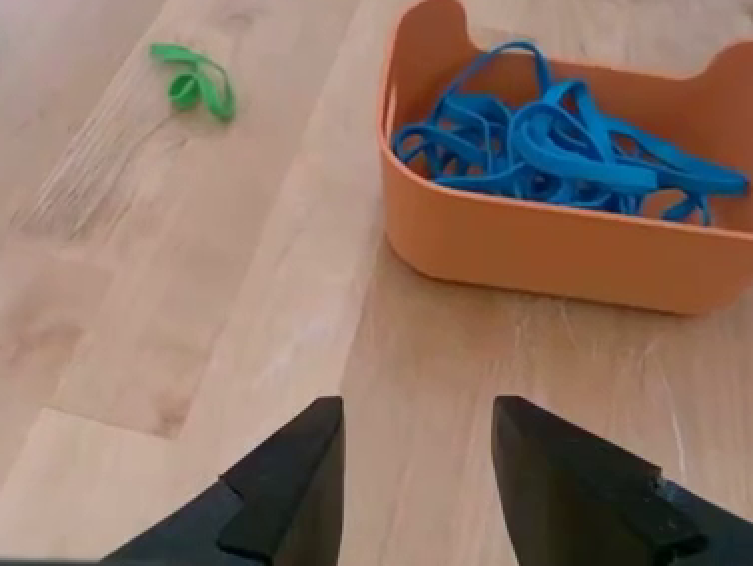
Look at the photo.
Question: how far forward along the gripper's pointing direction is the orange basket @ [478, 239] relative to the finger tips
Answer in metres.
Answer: 0.12 metres

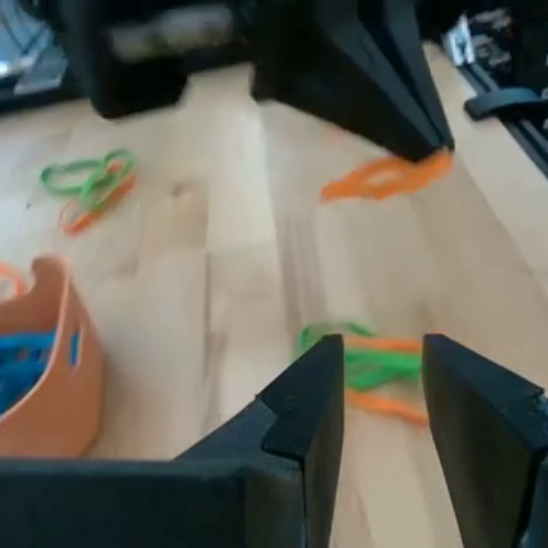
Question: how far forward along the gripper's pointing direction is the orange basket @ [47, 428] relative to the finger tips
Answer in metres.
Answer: 0.07 metres

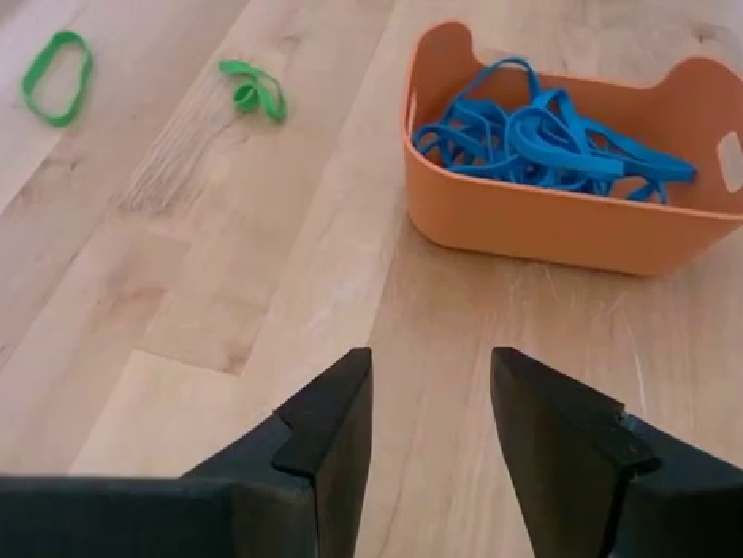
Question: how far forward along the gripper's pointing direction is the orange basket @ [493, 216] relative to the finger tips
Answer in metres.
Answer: 0.11 metres

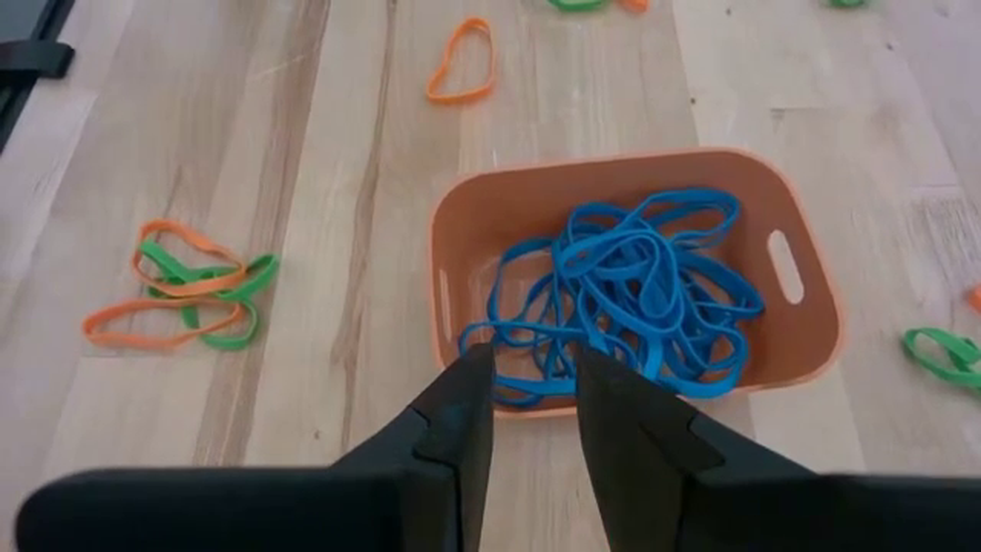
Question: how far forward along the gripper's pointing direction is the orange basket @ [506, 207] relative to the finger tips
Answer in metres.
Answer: 0.13 metres

